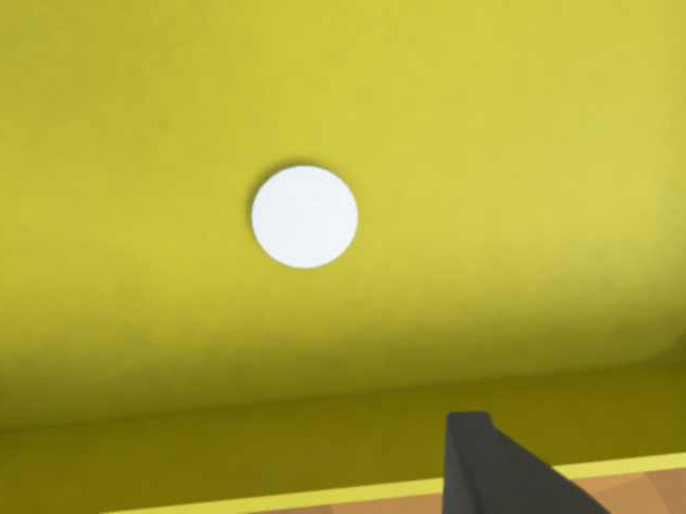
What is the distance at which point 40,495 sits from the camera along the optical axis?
0.518ft

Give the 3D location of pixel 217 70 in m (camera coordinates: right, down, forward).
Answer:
(-0.023, -0.034, 0.160)

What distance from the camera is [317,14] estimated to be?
6.22 inches

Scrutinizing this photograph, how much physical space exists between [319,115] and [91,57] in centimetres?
4.2

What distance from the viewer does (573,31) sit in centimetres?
16.1

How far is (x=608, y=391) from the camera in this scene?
17.4 cm

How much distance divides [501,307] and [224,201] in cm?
5.8

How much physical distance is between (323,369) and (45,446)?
0.057m

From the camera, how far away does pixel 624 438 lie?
0.518 ft

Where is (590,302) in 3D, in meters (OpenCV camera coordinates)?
(0.049, 0.009, 0.178)

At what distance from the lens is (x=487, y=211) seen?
0.561ft

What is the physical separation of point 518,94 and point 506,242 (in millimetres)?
29

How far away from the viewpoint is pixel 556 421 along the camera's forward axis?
165 millimetres

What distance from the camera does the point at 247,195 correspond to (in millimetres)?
168
